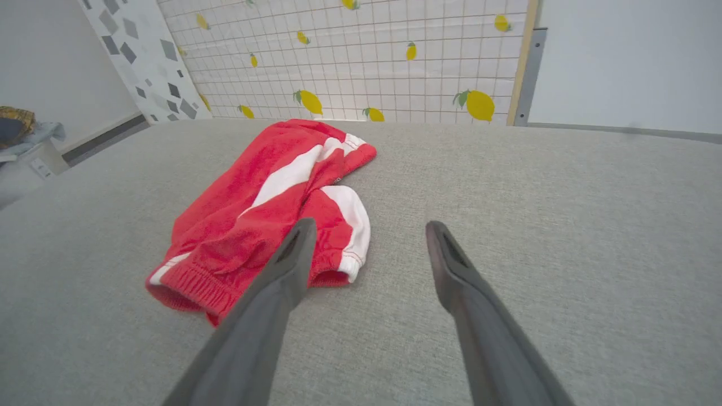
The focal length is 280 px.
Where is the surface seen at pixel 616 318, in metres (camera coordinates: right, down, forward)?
(0.154, 0.071, 0.162)

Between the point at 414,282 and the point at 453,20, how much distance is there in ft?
2.25

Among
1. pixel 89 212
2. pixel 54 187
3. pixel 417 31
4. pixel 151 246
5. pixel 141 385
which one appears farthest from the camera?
pixel 417 31

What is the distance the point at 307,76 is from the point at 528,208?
0.83 metres

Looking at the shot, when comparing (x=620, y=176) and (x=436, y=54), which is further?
(x=436, y=54)

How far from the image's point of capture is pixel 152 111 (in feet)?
4.27

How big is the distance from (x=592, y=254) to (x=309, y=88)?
892 mm

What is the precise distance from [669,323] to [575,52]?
84.1cm

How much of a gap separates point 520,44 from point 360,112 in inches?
18.09

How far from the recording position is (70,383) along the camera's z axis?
0.17m

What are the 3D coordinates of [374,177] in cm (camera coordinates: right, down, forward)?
(1.4, -2.6, 29.7)

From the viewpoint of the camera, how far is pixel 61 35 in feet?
4.10

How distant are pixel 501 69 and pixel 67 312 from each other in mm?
843

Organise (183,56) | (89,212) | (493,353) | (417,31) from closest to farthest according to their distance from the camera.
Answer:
(493,353) → (89,212) → (417,31) → (183,56)

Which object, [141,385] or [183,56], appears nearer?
[141,385]

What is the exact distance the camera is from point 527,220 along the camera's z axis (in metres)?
0.23

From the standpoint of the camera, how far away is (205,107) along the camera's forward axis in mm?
1154

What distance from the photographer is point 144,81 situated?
3.910ft

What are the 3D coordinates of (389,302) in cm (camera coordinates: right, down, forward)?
(1.9, 6.8, 18.8)

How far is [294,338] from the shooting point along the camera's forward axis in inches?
7.09

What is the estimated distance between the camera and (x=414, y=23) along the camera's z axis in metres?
0.68

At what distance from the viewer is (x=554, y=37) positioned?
72.6 cm

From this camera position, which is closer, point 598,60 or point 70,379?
point 70,379
